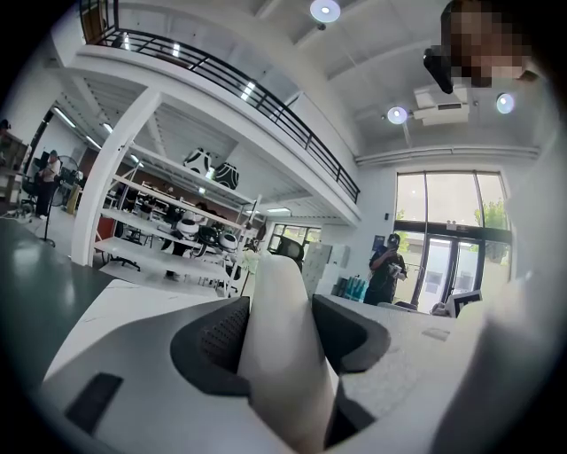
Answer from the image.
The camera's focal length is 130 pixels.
depth at pixel (x=199, y=151)	1.51 metres
pixel (x=335, y=232) depth estimate	4.31 metres
real distance pixel (x=203, y=142) to pixel (x=362, y=237)	4.76 metres
pixel (x=178, y=307) depth from viewpoint	0.36 metres
camera range to pixel (x=221, y=188)	1.67 metres
